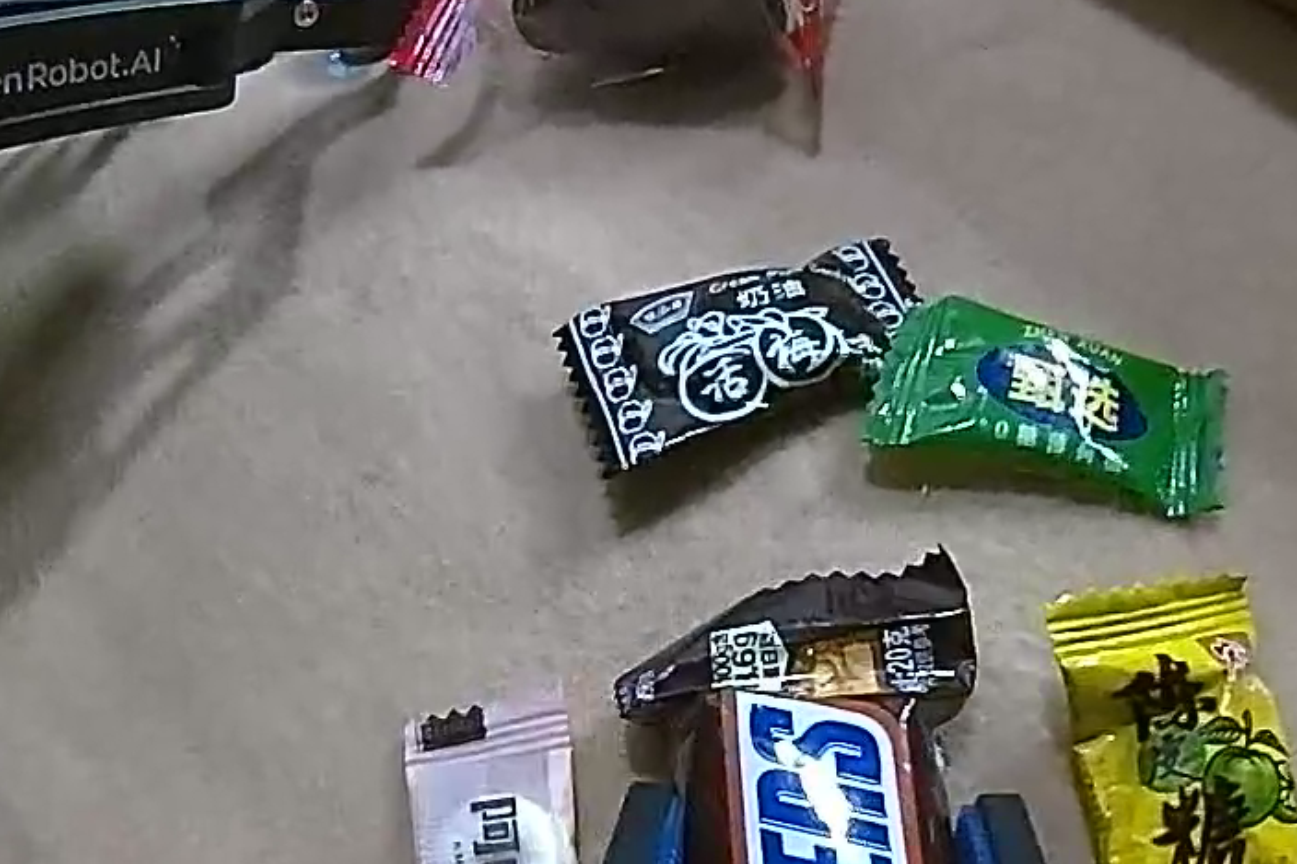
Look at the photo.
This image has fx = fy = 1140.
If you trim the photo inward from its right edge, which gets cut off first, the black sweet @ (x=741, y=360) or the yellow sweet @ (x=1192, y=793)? the yellow sweet
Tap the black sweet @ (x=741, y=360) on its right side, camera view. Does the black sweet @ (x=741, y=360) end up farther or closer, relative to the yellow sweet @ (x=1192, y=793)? farther
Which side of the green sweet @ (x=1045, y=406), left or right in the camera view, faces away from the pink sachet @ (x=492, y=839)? right
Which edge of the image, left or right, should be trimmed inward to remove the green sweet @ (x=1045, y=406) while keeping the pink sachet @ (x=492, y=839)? right
